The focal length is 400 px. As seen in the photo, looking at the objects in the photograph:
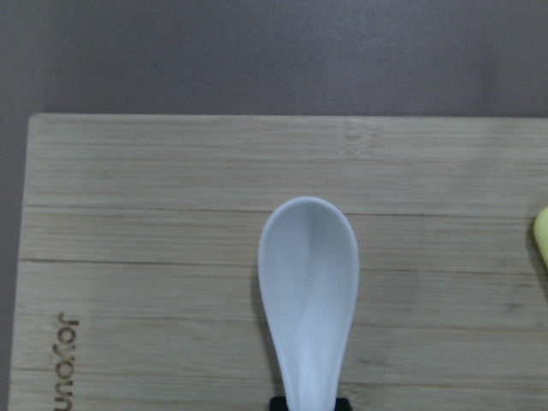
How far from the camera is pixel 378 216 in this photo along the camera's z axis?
16.2cm

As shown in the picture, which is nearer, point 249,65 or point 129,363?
point 129,363

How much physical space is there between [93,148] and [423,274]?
147 millimetres

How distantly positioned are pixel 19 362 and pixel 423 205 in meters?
0.178

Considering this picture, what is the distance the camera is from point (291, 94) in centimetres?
18.4

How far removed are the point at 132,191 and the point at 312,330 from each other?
92 millimetres

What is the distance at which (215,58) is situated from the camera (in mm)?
187

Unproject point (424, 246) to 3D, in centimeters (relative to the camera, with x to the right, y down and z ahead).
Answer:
(6.1, 1.7, 16.1)

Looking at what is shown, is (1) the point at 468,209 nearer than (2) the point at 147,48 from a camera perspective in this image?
Yes

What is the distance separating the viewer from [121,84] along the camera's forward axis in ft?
0.614

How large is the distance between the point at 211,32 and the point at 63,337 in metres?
0.150

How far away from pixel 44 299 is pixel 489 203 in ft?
0.613

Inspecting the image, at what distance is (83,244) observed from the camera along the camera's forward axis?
165mm

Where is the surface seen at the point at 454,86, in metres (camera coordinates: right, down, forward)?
(0.082, -0.054, 0.182)

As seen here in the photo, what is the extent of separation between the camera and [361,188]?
6.44 inches

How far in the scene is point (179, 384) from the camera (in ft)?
0.523

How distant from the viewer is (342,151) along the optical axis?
0.542 feet

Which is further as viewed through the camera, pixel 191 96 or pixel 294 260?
pixel 191 96

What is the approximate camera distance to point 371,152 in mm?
165

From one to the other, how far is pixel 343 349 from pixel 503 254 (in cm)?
7.6

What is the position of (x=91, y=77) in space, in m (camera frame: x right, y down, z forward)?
(-0.087, -0.060, 0.188)
